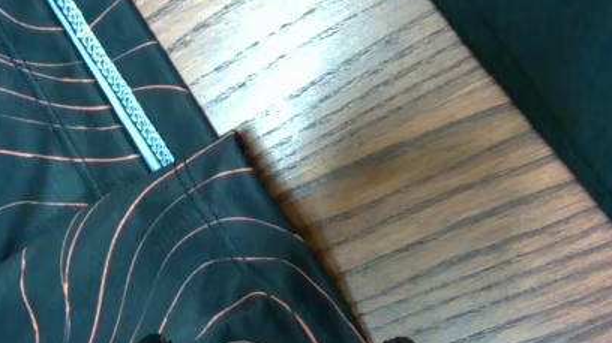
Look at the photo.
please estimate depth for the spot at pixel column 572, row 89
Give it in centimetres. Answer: 13.1cm.
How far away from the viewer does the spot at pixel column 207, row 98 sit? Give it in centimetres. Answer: 14.0cm.
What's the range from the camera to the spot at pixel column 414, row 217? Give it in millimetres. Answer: 140mm.
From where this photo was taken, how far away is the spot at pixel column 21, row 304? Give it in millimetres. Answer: 145mm.
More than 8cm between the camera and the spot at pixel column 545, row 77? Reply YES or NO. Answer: YES.
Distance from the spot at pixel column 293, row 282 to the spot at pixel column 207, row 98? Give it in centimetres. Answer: 5.9cm.
